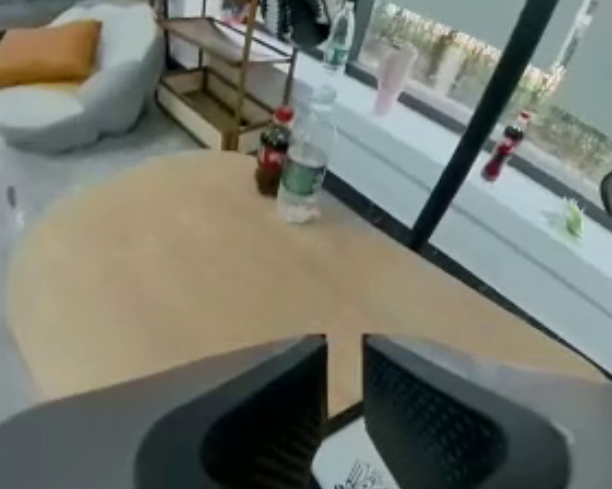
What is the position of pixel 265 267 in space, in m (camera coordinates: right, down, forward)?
(-0.058, 0.033, 0.480)

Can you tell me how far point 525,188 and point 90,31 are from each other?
1954mm

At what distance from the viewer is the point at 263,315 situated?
0.428m

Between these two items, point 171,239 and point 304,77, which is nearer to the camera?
point 171,239

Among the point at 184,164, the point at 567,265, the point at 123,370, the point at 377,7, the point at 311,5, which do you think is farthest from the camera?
the point at 377,7

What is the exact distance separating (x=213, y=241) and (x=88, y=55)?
135.9 cm

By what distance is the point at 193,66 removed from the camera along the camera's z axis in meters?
1.654

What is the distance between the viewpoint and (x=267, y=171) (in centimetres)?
53.1

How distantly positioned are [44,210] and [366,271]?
1.128 metres

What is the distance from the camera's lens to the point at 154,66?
120.5 cm

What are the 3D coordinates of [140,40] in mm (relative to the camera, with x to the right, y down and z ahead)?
(-718, -814, 1146)

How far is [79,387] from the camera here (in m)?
0.321

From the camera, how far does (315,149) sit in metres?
0.445

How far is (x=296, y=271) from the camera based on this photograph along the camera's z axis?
19.06 inches

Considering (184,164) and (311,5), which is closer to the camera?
(184,164)

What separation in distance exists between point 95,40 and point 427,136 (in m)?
1.544

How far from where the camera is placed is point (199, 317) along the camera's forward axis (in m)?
0.410

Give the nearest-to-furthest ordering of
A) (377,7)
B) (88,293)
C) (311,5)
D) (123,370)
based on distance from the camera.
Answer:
(123,370) < (88,293) < (311,5) < (377,7)

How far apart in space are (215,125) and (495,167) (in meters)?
1.039

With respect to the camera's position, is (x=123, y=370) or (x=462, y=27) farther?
(x=462, y=27)

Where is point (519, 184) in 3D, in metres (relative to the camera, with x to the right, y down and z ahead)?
(0.709, -0.180, 0.942)

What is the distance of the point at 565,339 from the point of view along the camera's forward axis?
919 mm

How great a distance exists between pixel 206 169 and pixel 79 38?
4.176 feet
